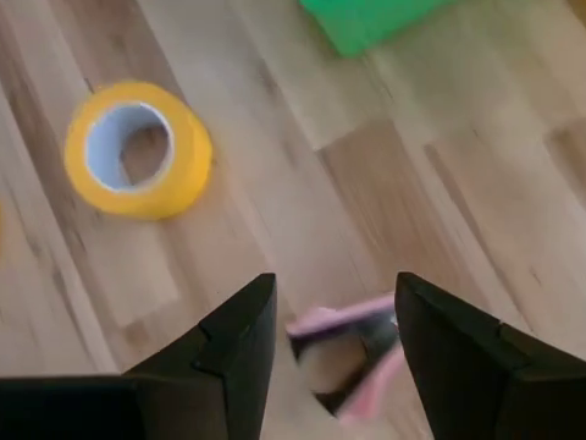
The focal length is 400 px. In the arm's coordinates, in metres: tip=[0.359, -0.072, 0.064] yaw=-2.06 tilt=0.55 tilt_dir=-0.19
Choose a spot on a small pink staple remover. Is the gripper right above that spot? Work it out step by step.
Small pink staple remover: at (341, 350)
Going straight down, the gripper lands at: (357, 287)
Error right in the image ≈ -0.006 m
Error up in the image ≈ -0.026 m
Image right, in the arm's axes = (cos(yaw), sin(yaw)) = (cos(-2.06), sin(-2.06)) = (-0.470, -0.883)
Image up, in the arm's axes = (-sin(yaw), cos(yaw)) = (0.883, -0.470)
Move = error right × image right + error up × image up = -0.006 × (-0.470, -0.883) + (-0.026) × (0.883, -0.470) = (-0.020, 0.018) m
Goal = tip + move = (0.359, -0.072) + (-0.020, 0.018) = (0.339, -0.054) m
Length of the move = √((-0.020)² + 0.018²) = 0.027 m
Lined up (within 0.02 m)? 0.027 ≥ 0.02, so no
